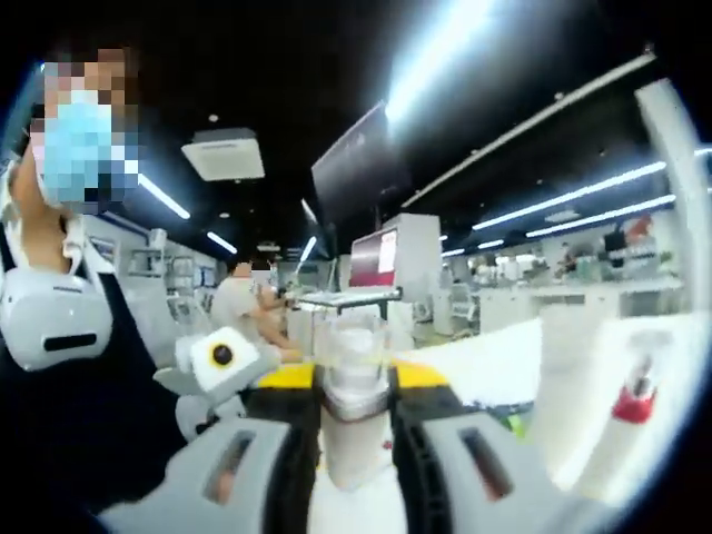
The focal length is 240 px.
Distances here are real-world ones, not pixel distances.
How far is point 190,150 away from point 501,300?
4168 mm

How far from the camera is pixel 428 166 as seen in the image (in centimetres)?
327.2

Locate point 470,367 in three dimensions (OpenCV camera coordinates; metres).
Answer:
(0.281, 0.254, 0.480)

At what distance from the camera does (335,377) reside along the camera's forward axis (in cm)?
9.9

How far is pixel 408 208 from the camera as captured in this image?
4.986 meters

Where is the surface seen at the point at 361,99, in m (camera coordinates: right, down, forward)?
(0.060, -1.625, 1.897)

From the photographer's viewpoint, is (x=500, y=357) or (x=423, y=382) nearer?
(x=423, y=382)

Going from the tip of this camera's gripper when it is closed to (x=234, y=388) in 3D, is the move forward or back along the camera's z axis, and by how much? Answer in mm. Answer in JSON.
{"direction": "forward", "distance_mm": 64}

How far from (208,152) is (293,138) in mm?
1052

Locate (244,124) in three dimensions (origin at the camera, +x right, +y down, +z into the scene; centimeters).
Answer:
(-122.9, -155.1, 204.1)

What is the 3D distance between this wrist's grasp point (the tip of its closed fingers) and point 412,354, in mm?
591

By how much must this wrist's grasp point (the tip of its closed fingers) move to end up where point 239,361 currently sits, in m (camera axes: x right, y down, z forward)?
(-0.130, 0.045, 0.078)

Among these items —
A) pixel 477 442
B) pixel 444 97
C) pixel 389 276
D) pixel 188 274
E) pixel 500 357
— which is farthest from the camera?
pixel 188 274

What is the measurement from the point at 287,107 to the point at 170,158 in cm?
190.0

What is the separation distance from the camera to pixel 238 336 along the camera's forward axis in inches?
8.66

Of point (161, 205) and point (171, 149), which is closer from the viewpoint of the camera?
point (171, 149)

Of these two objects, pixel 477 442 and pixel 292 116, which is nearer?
pixel 477 442

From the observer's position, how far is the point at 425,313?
4.126 metres

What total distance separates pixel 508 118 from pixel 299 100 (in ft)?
7.760

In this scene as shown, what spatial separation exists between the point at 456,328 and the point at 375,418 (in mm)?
3698

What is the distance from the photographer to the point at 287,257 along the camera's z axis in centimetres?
599.8

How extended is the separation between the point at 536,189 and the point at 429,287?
293.9cm

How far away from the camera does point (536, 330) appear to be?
2.148 feet

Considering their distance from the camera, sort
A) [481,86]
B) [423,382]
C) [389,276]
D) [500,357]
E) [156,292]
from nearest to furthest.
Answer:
[423,382]
[500,357]
[389,276]
[156,292]
[481,86]

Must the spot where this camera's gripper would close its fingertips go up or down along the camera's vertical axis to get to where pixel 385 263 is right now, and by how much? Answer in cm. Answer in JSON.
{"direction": "up", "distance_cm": 5.7}

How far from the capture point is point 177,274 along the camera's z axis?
4415 millimetres

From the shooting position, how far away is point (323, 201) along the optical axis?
1.159 metres
